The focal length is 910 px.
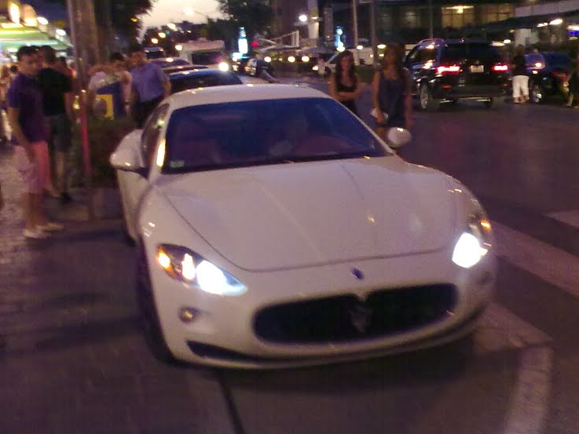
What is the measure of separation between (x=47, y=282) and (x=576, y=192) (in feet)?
20.2

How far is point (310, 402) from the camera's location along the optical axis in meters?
4.71

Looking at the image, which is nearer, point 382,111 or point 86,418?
point 86,418

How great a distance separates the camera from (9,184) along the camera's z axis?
1374cm

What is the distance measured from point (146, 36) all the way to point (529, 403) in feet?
258

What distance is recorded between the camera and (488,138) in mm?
16975

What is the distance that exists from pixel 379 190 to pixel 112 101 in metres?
10.0

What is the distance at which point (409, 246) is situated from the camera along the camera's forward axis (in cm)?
484

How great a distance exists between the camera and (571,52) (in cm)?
2877

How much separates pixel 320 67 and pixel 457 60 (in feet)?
78.1

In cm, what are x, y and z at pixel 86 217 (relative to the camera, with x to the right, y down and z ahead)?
(-229, 1, 1036)

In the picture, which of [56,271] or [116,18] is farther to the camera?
[116,18]

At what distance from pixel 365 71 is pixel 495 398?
40745 millimetres

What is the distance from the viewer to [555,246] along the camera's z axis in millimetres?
7899

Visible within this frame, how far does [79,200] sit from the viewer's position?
11.5m

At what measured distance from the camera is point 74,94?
1157 cm

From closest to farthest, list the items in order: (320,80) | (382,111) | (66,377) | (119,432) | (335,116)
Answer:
1. (119,432)
2. (66,377)
3. (335,116)
4. (382,111)
5. (320,80)

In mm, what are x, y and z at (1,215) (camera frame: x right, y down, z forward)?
(-3442, -17, 11018)

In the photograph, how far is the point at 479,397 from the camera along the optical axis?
463 centimetres

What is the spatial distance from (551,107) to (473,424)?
2147cm

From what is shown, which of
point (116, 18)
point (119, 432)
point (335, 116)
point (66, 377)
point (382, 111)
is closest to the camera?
point (119, 432)

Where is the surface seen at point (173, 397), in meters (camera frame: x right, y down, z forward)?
(-0.62, 0.97, 4.88)

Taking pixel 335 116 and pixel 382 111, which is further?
pixel 382 111
